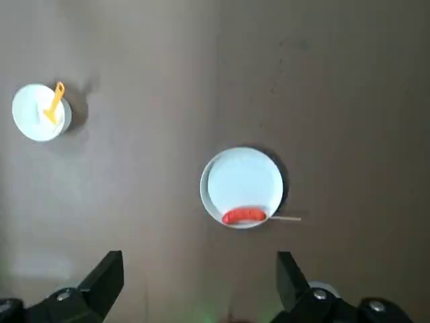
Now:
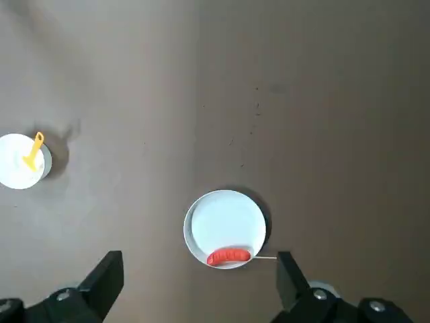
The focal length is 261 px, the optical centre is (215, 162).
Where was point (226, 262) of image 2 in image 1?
[241, 221]
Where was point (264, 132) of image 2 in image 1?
[285, 90]
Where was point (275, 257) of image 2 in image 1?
[291, 218]
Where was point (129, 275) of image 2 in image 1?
[145, 231]
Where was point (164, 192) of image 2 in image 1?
[182, 149]
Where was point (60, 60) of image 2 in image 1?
[79, 12]
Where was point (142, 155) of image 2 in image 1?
[161, 111]
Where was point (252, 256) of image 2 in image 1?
[268, 217]
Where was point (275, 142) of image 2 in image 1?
[296, 101]
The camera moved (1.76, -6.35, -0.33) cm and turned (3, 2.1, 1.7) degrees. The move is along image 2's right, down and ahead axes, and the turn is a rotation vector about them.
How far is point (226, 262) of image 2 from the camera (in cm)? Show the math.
Same point in image 1: (241, 221)
Lens distortion: small
Without the rotation = (241, 221) rotated by (-3, -2.1, -1.7) degrees = (234, 235)
Shift in y = 235 - 262 = -27 px
Pixels from centre = 235 - 162 = 73 px
Depth = (focal length * move down - pixels from centre * move ahead) / shift = (261 * (-6.35) - 73 * (-0.33)) / (-27) = (-1657.35 - (-24.09)) / (-27) = -1633.26 / (-27) = 60.5 cm
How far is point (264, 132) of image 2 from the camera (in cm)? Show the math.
Same point in image 1: (285, 90)
Lens distortion: small
Without the rotation = (285, 90) rotated by (-3, -2.1, -1.7) degrees = (272, 103)
Shift in y = 103 - 132 = -29 px
Pixels from centre = 103 - 162 = -59 px
Depth = (focal length * move down - pixels from centre * move ahead) / shift = (261 * (-6.35) - (-59) * (-0.33)) / (-29) = (-1657.35 - 19.47) / (-29) = -1676.82 / (-29) = 57.8 cm
